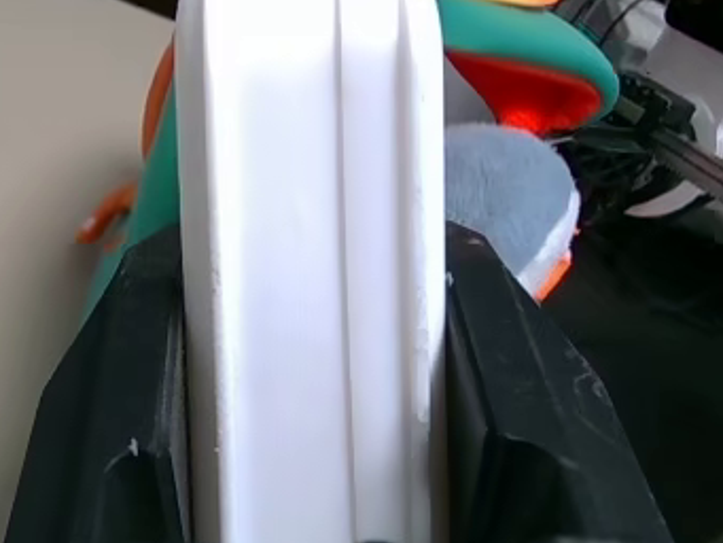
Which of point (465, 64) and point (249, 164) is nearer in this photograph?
point (249, 164)

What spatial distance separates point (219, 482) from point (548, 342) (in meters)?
0.040

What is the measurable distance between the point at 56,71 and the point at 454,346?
24.09 inches

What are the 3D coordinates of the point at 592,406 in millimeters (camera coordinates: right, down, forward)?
(22, 13, 87)

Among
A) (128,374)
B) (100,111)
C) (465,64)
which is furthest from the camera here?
(100,111)

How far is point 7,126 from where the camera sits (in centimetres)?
54.9

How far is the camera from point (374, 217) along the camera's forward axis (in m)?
0.094

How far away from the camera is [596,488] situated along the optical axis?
0.077m

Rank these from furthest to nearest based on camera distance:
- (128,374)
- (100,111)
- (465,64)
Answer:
(100,111)
(465,64)
(128,374)

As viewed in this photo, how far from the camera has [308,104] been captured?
0.306ft

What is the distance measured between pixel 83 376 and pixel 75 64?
24.63 inches

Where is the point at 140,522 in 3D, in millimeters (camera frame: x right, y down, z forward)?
(-20, 23, 77)

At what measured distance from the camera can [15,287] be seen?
0.445 meters

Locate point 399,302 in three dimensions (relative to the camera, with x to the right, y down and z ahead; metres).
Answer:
(0.004, 0.003, 0.095)

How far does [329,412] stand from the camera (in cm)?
9.6

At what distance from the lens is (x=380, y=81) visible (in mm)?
94

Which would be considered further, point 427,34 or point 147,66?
point 147,66

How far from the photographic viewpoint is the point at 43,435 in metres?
0.079

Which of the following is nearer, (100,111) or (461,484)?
(461,484)

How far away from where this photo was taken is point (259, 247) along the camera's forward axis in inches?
3.64

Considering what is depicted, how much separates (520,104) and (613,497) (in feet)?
0.918

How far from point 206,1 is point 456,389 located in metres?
0.051

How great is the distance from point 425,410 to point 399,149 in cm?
2.9
